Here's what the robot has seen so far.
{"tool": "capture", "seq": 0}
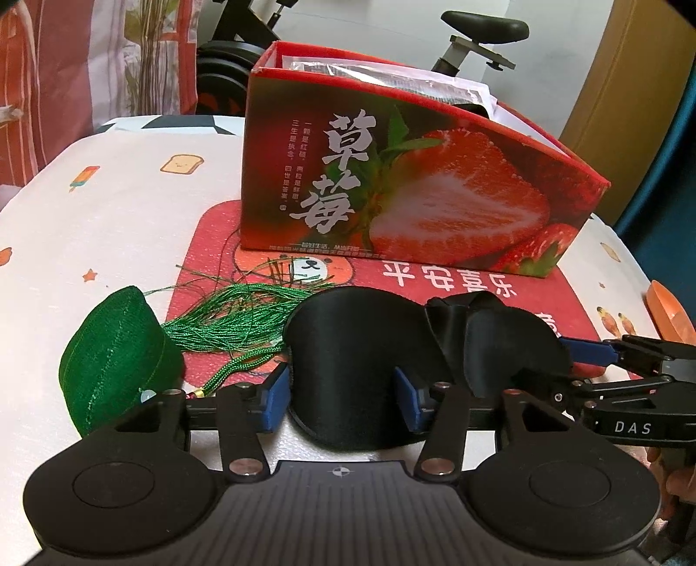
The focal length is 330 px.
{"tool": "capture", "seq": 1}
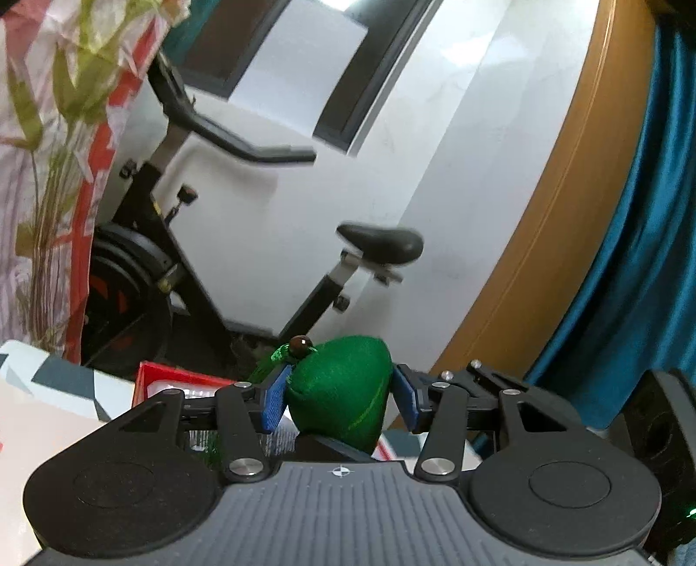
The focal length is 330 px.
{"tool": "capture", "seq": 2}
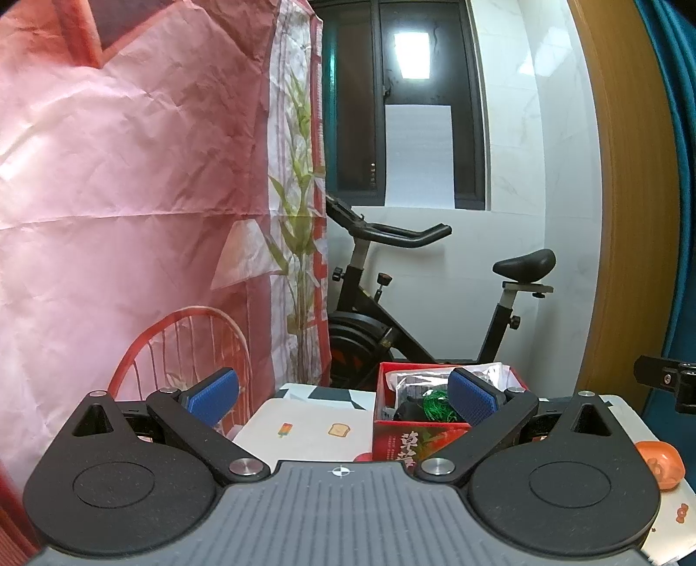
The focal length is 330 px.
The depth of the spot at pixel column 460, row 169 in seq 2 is 1381 millimetres.
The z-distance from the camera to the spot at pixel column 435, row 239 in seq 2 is 901 millimetres.
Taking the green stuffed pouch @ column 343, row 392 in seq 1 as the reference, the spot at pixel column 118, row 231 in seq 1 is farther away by 535 millimetres.
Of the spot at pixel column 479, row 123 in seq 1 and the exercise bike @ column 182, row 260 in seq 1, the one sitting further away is the spot at pixel column 479, row 123 in seq 1.
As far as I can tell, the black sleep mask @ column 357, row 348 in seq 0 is 143 millimetres from the camera.
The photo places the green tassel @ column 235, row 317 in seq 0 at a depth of 181 millimetres.
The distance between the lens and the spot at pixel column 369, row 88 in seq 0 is 148 millimetres.
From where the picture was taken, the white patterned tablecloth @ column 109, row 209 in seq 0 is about 220 millimetres away.
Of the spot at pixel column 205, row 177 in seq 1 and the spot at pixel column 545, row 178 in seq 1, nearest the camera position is the spot at pixel column 545, row 178 in seq 1.
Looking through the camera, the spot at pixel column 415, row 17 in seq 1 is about 933 millimetres away.
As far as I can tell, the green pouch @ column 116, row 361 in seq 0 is 102 millimetres from the camera.
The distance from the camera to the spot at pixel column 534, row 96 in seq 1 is 677 millimetres.
